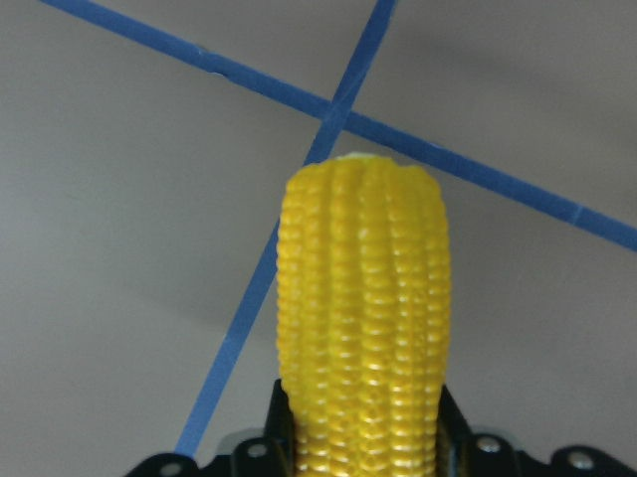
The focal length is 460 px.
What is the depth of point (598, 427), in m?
0.20
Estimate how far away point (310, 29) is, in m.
0.22
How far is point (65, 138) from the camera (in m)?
0.23
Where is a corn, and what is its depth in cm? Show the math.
Position in the image: (363, 245)
Endpoints: (278, 316), (448, 316)
Span in the image = 448 - 278 = 170 px
True span ~ 5.0 cm
Distance = focal length * true span / span in the image = 460 * 5.0 / 170 = 13.5 cm
